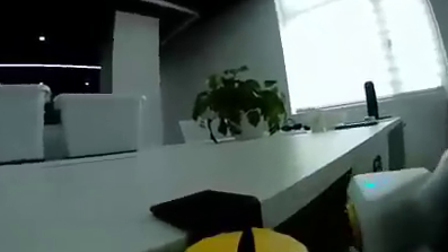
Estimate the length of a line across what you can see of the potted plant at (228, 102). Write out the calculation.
Actual size ≈ 39.2 cm
Endpoints: (194, 106), (282, 97)
Size in the image = sqrt((282 - 194)^2 + (106 - 97)^2) = 88 px
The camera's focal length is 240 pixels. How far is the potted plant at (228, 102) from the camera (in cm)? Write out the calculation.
Distance = focal length * actual size / size in the image = 240 * 39.2 / 88 = 106.9 cm
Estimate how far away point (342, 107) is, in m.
2.280
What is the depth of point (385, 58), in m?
2.012
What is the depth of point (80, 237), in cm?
9.1
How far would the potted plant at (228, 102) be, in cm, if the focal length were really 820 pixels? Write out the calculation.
Distance = focal length * actual size / size in the image = 820 * 39.2 / 88 = 365.3 cm
